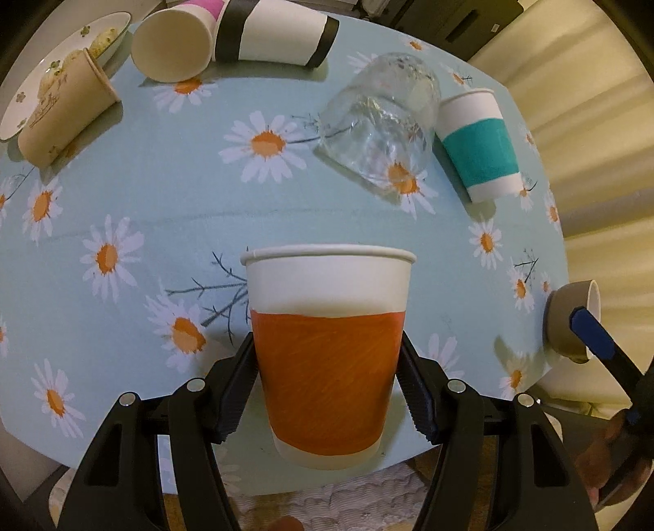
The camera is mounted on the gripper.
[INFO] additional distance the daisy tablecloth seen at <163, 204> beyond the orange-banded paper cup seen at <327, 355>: 2 inches
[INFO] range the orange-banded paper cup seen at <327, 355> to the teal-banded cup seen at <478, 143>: 8 inches
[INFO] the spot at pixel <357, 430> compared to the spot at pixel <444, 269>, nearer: The spot at pixel <357, 430>
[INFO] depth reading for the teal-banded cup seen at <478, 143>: 6 inches
